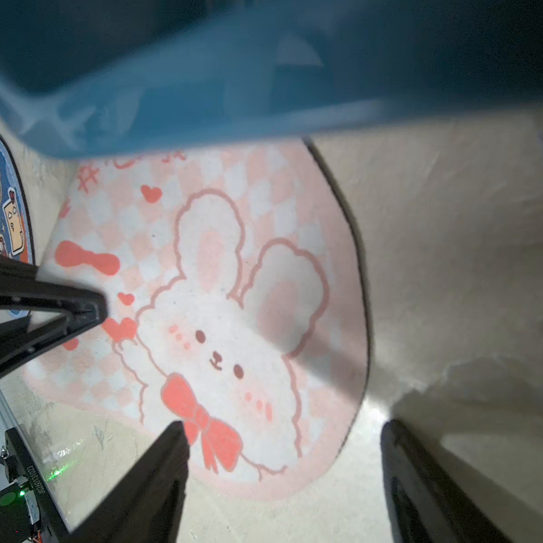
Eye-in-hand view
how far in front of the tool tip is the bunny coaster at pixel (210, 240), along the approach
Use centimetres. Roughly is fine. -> about 5 cm
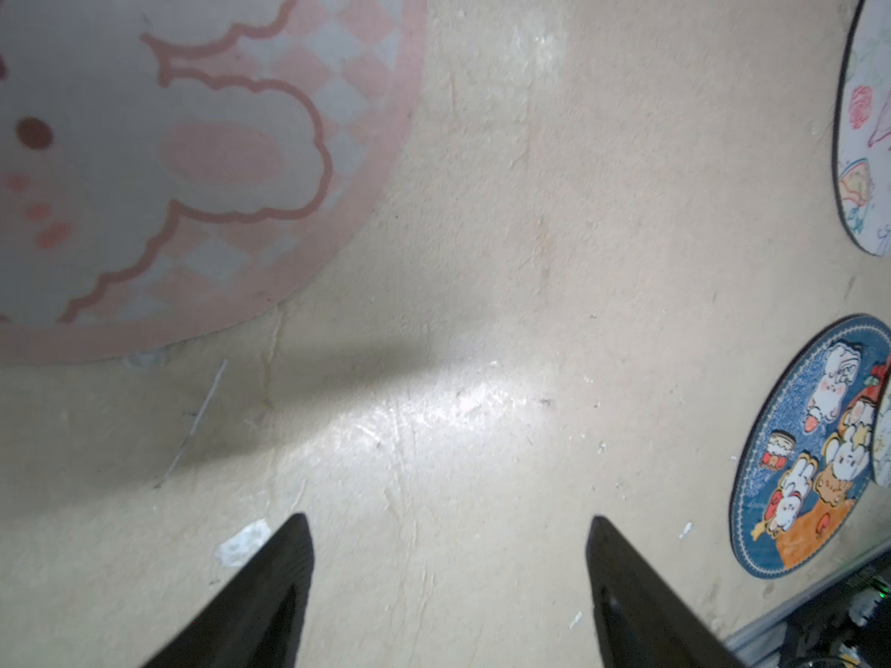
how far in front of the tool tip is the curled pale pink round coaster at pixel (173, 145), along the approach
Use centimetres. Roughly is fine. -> about 4 cm
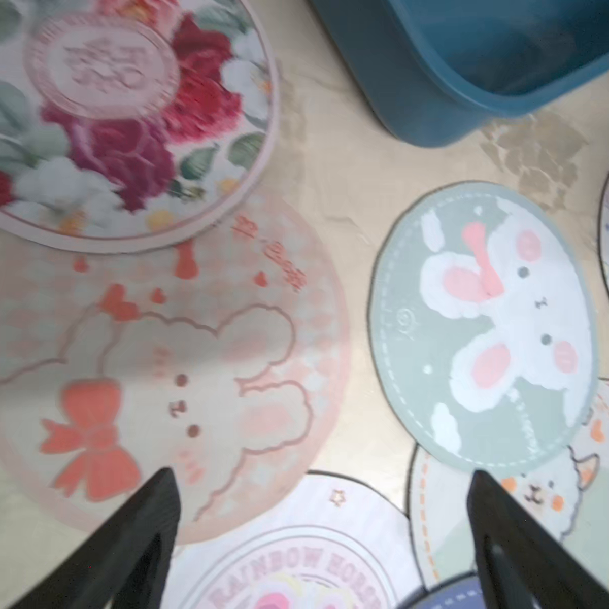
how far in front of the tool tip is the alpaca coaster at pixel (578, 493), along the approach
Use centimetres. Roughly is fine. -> about 9 cm
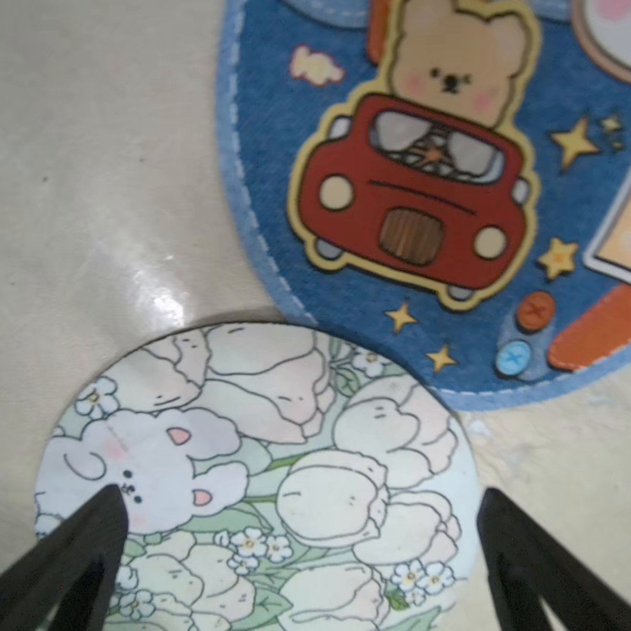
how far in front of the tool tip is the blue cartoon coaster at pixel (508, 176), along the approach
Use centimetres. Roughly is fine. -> about 5 cm
